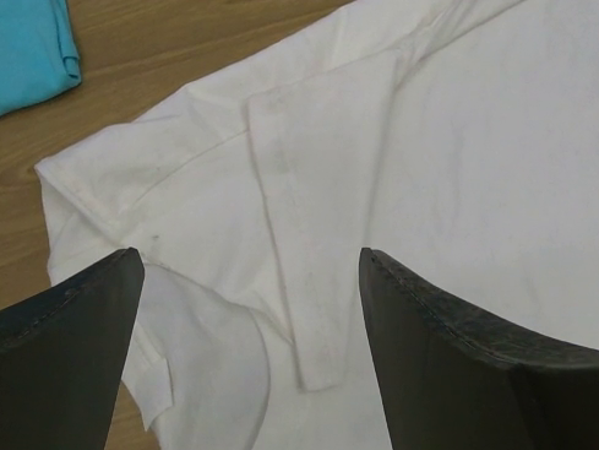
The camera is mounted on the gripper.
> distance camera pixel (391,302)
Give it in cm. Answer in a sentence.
Pixel (391,302) is at a depth of 11.7 cm.
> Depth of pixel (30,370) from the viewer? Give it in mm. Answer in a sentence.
The camera sees pixel (30,370) at a depth of 80 mm.
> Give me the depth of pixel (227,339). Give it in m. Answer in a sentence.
The z-distance from the camera to pixel (227,339) is 0.287 m.
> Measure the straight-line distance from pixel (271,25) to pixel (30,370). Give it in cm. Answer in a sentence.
Measured point to point, pixel (271,25) and pixel (30,370) are 30.2 cm apart.
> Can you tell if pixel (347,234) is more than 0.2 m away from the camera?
Yes
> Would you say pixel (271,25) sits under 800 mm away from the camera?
Yes
